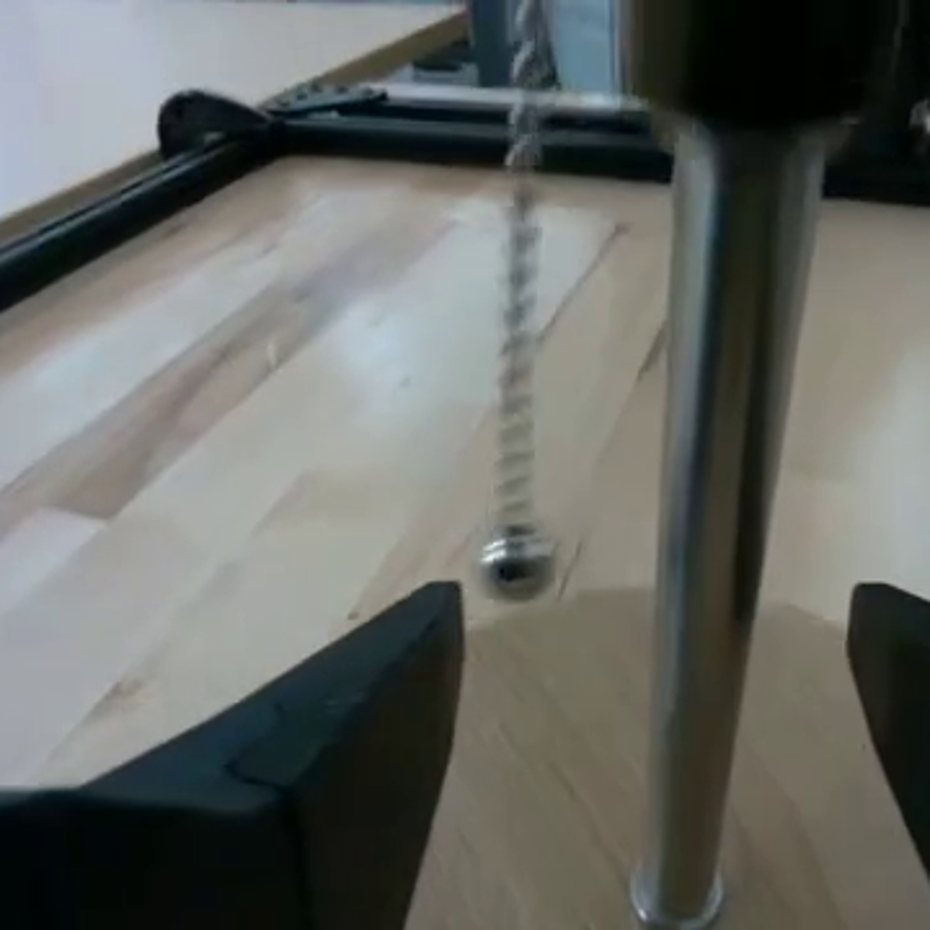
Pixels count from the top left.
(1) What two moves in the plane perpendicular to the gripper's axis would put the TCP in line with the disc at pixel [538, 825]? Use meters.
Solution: 0.020 to the left / 0.078 down
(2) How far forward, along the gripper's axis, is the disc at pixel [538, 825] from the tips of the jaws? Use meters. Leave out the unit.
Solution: 0.047
